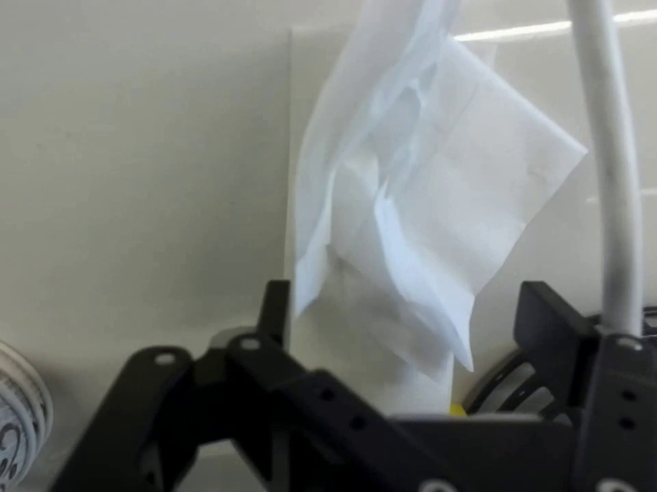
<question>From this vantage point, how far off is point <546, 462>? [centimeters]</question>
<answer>8.6 centimeters</answer>
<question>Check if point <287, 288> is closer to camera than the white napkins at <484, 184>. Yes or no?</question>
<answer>Yes</answer>
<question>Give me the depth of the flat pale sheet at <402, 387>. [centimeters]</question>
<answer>24.2 centimeters</answer>
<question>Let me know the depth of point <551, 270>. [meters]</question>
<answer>0.244 meters</answer>
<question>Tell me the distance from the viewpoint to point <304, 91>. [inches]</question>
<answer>8.0 inches</answer>
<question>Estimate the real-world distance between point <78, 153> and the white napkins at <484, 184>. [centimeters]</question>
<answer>17.1 centimeters</answer>
